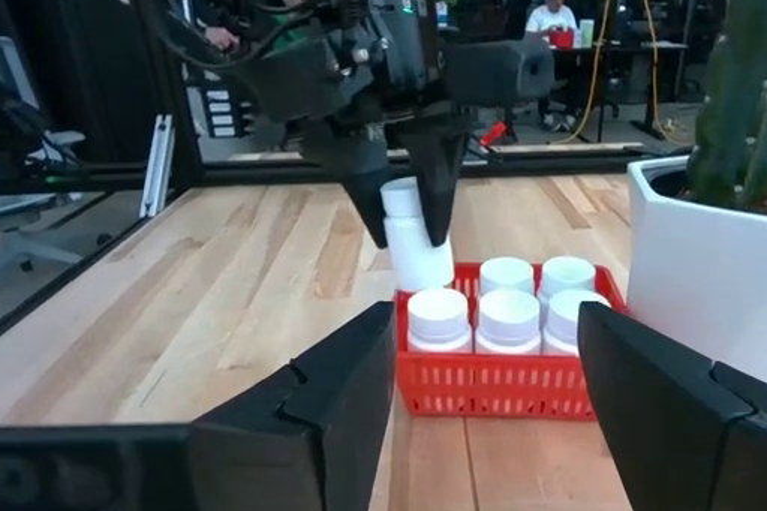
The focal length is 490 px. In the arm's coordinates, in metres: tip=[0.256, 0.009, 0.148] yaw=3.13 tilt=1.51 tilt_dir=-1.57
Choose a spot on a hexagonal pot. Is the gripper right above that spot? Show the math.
Hexagonal pot: pixel (755, 270)
Spot straight below the gripper: below the image
Offset right in the image ≈ 0.139 m
Offset up in the image ≈ 0.128 m
Image right, in the arm's axes = (cos(yaw), sin(yaw)) = (cos(3.13), sin(3.13)) = (-1.000, 0.012)
Image up, in the arm's axes = (-sin(yaw), cos(yaw)) = (-0.012, -1.000)
Move = offset right · image right + offset up · image up = 0.139 · (-1.000, 0.012) + 0.128 · (-0.012, -1.000) = (-0.141, -0.126) m
New position = tip + move = (0.256, 0.009) + (-0.141, -0.126) = (0.115, -0.117) m
Length of the move = √((-0.141)² + (-0.126)²) = 0.189 m
Lined up (within 0.02 m)? 0.189 ≥ 0.02, so no
